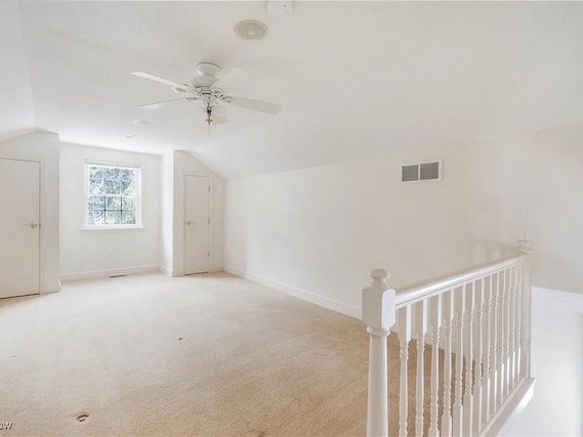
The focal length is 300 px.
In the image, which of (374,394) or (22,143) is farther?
(22,143)

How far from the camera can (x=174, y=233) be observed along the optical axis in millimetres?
5692

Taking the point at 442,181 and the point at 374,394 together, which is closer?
the point at 374,394

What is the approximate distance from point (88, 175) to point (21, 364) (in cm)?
381

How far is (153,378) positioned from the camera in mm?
2333

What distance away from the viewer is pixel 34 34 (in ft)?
6.20

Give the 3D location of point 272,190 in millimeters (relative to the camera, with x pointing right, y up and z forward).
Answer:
(-336, 468, 5066)

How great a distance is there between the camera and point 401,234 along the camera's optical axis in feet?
11.0

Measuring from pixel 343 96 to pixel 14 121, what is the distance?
3.84m

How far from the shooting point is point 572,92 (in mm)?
2066

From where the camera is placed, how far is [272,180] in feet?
16.6

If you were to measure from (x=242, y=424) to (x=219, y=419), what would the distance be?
0.15 meters

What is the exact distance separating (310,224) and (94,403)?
310 cm

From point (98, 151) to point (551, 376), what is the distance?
22.6 feet

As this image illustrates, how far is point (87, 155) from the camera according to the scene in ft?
17.4

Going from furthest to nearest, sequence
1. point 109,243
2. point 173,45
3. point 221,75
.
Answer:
1. point 109,243
2. point 221,75
3. point 173,45

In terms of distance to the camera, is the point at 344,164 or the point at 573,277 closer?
the point at 573,277

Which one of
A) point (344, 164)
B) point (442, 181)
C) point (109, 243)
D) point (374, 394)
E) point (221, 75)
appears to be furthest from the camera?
point (109, 243)

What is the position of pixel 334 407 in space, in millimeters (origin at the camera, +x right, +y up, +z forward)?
(290, -1291, 2051)

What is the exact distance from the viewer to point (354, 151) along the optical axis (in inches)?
143

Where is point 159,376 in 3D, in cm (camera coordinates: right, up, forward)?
(-106, -126, 236)

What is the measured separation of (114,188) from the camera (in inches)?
224

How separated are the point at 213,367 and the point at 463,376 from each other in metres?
2.10
